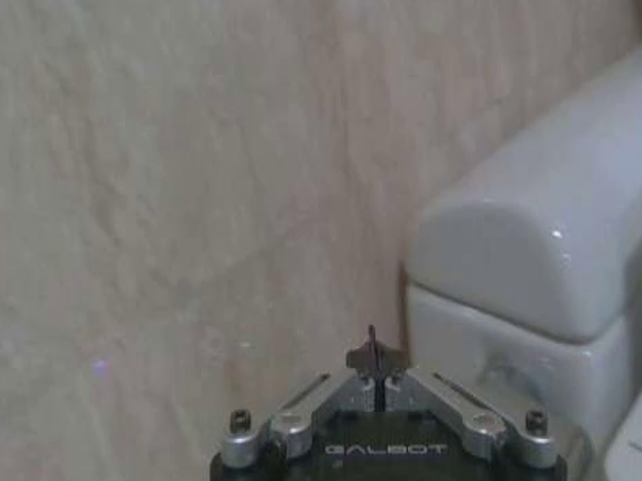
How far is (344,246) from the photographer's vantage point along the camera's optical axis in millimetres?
325

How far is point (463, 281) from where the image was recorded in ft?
1.006

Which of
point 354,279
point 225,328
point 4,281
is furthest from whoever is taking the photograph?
point 354,279

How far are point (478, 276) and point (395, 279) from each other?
0.077 metres

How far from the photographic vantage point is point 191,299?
266 mm

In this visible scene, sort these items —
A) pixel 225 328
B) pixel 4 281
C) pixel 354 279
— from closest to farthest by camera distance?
pixel 4 281 < pixel 225 328 < pixel 354 279

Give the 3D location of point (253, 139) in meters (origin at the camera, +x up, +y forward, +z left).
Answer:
(0.048, 0.283, 0.042)

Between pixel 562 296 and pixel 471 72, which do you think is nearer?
pixel 562 296

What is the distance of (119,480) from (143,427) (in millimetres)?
27

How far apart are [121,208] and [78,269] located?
0.102 ft

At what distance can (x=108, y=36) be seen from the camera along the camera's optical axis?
0.235m

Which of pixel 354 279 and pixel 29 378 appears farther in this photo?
pixel 354 279

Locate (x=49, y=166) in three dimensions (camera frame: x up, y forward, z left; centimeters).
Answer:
(2.7, 22.7, 13.3)

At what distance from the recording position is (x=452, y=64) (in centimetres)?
37.6

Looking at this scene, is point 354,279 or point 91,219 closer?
point 91,219

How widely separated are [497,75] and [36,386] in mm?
402

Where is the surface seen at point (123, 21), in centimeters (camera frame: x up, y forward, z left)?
(8.7, 23.7, 10.3)

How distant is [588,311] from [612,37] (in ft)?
1.402

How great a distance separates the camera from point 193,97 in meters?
0.260

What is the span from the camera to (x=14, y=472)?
238mm

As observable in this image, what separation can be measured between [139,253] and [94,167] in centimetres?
4.0

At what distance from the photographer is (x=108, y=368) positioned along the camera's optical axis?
248mm

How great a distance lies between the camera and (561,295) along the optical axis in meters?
0.253
